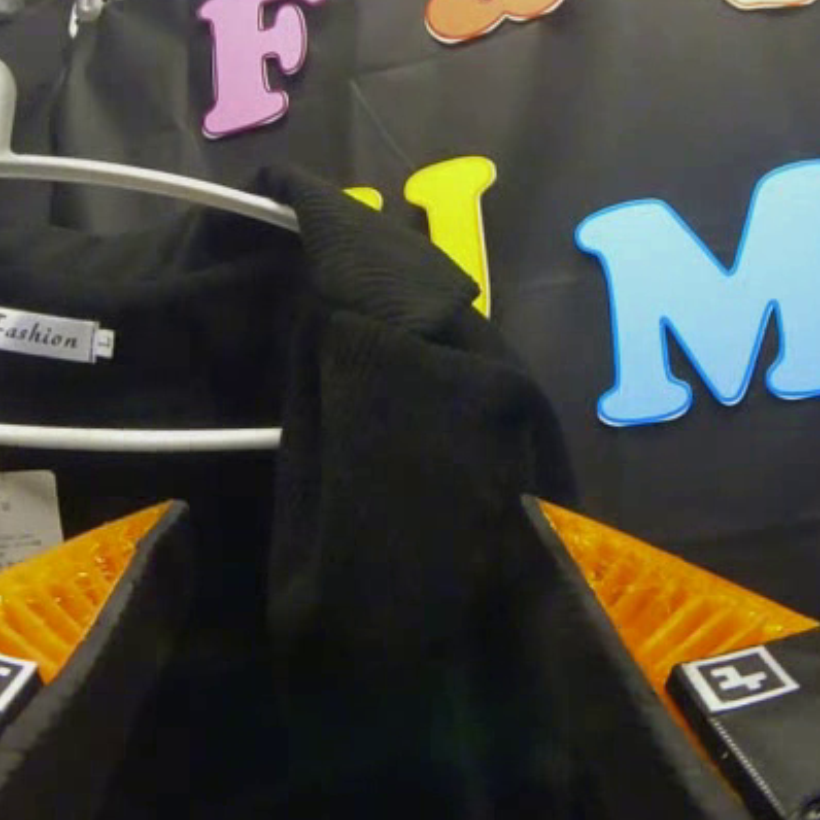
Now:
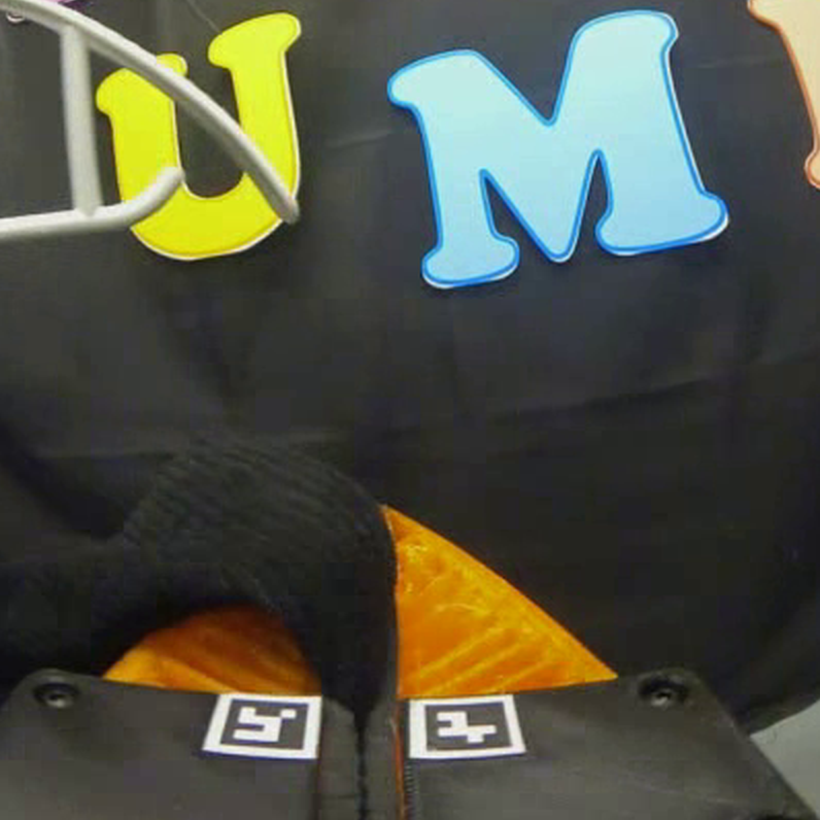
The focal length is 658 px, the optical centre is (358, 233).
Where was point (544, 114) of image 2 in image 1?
[725, 264]
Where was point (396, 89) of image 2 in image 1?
[583, 235]
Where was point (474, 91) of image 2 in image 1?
[659, 240]
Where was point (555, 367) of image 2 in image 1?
[716, 506]
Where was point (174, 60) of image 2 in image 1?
[368, 194]
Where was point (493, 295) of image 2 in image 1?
[663, 434]
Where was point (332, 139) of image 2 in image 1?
[522, 282]
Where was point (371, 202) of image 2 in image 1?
[555, 344]
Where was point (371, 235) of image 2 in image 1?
[553, 375]
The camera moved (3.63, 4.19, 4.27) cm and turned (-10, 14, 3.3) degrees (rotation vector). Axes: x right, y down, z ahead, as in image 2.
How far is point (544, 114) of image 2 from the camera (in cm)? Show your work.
In image 1: (725, 264)
Lens distortion: too large to triangulate
Estimated depth ≈ 69.4 cm
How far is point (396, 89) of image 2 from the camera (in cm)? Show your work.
In image 1: (583, 235)
Lens distortion: too large to triangulate
Estimated depth ≈ 73.6 cm
